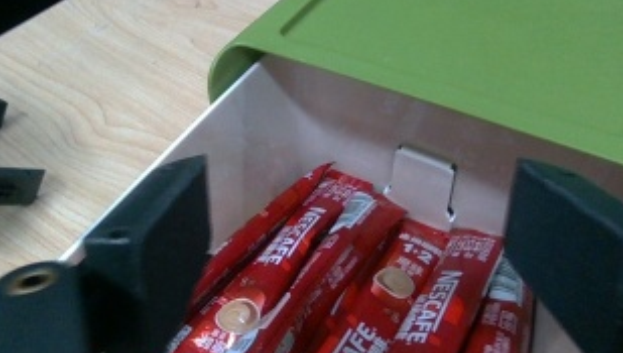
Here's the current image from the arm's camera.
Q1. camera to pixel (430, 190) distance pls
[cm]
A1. I'd say 19.1 cm.

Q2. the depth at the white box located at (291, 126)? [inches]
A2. I'd say 7.9 in.

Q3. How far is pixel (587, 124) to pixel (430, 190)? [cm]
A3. About 7.7 cm.

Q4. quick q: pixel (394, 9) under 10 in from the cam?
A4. yes

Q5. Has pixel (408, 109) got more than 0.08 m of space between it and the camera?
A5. yes

